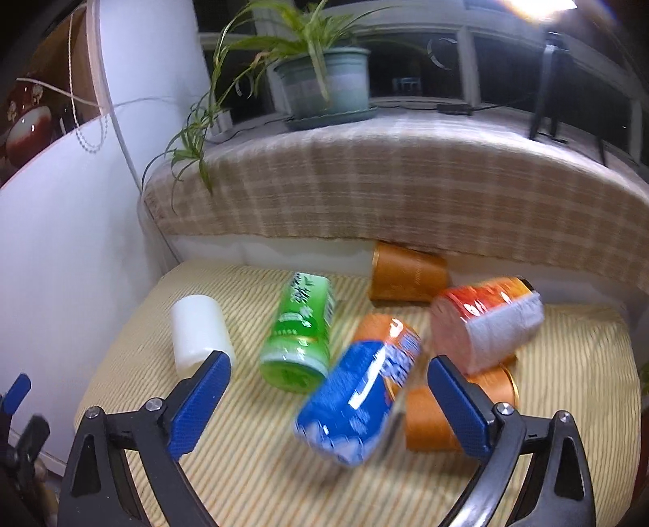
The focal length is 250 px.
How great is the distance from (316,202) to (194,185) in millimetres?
213

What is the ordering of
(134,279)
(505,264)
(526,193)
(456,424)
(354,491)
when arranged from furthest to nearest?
1. (134,279)
2. (505,264)
3. (526,193)
4. (354,491)
5. (456,424)

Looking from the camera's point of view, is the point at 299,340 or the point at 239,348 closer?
the point at 299,340

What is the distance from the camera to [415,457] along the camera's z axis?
166mm

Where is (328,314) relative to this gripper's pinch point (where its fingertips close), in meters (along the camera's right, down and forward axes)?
(0.002, -0.001, 0.134)

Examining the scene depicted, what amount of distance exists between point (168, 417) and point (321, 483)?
172 millimetres

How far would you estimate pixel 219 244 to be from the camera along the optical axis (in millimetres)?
429

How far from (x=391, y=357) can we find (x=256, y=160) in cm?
26.8

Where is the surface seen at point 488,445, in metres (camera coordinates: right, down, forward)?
(0.050, 0.051, 0.052)

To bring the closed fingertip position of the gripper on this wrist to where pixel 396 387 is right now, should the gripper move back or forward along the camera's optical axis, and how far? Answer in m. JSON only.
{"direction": "forward", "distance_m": 0.052}

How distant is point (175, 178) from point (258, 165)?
0.611 feet

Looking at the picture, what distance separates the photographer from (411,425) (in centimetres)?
15.0

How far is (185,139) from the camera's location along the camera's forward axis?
0.875ft

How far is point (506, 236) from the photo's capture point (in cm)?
22.1

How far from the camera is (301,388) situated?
0.737ft

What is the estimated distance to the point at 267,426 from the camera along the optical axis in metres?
0.211

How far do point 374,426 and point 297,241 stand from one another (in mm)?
265

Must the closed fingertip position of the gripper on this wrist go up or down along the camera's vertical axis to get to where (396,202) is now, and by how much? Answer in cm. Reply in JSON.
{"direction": "up", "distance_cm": 12.1}

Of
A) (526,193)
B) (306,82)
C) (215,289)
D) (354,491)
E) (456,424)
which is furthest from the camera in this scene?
(215,289)

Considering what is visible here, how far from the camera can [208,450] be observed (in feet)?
0.633

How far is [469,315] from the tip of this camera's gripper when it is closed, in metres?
0.119

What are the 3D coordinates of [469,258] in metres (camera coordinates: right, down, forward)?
(0.169, -0.027, 0.259)

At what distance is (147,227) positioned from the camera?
1.450ft

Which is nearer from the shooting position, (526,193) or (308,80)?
(526,193)

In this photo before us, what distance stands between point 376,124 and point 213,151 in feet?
0.880

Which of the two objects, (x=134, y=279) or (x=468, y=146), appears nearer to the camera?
(x=468, y=146)

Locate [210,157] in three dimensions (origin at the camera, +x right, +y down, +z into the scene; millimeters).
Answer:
(-169, -182, 305)
